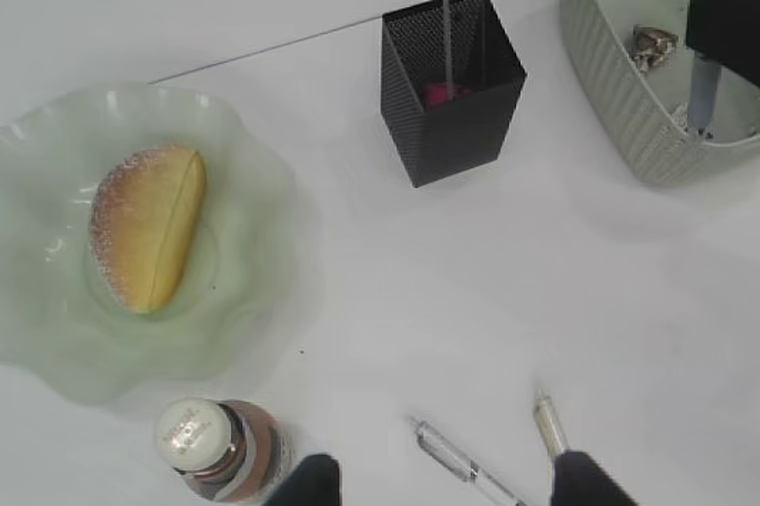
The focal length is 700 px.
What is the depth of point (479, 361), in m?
0.503
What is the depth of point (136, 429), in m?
0.472
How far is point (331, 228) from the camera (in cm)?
52.3
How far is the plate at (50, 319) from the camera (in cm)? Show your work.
Physical size ≈ 20.4 cm
Opposite edges: (134, 84), (134, 384)
Size in the image = 384 - 84 = 300 px
Distance = focal length × physical size / size in the image = 700 × 20.4 / 300 = 47.6 cm
